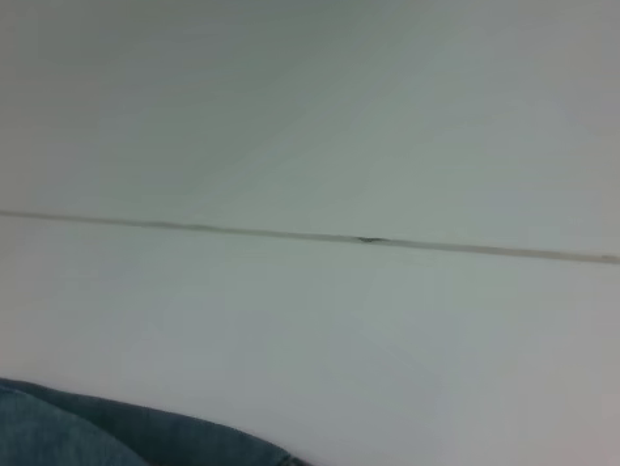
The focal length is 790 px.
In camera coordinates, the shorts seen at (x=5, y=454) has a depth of 14.3 inches.
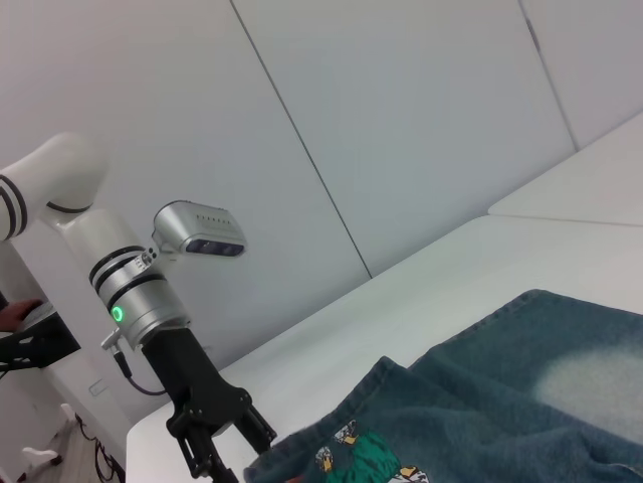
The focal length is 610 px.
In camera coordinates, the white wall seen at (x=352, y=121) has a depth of 33.9 inches.
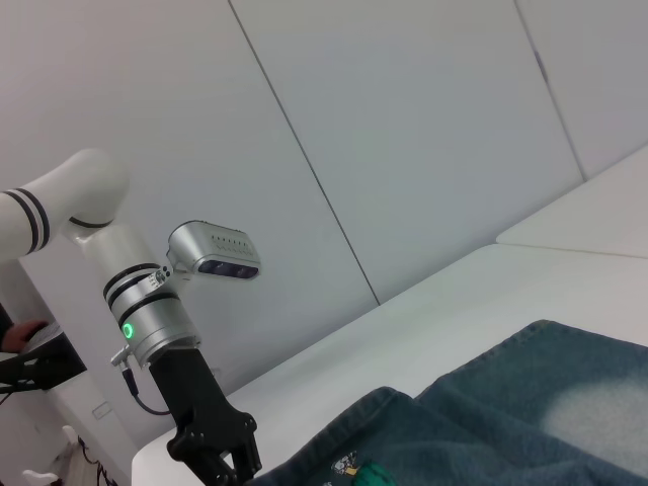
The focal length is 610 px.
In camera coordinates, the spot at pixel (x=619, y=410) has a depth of 17.3 inches.
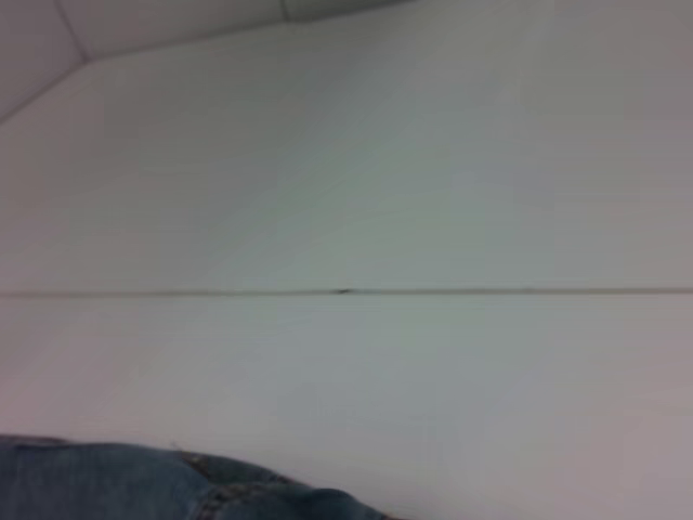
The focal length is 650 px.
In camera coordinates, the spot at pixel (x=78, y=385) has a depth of 16.8 inches.
